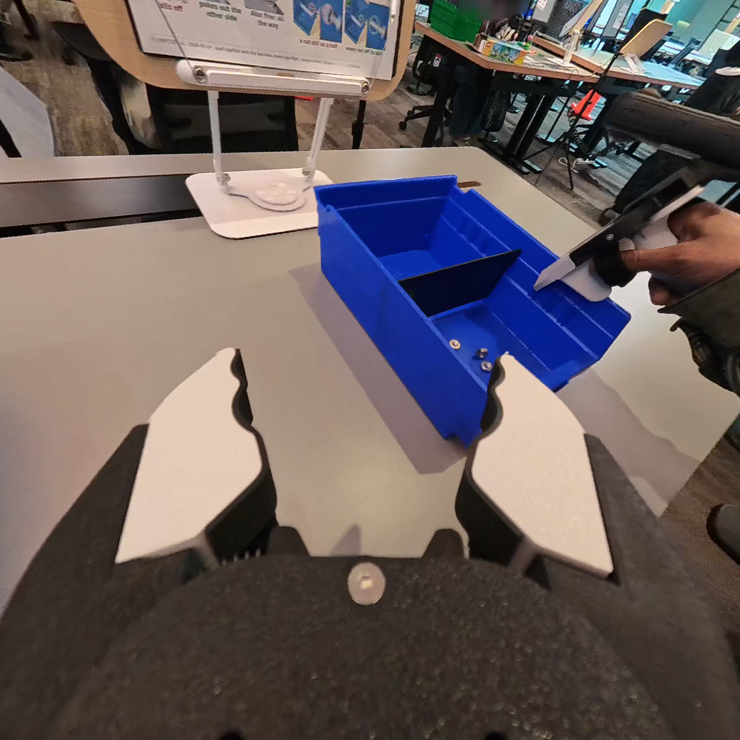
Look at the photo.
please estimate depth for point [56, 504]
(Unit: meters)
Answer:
0.21m
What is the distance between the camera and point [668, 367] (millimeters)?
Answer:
438mm
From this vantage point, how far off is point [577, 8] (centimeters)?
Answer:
276cm
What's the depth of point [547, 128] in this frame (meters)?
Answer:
3.73m
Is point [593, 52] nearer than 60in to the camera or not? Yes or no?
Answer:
no
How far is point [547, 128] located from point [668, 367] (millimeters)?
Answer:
4713mm
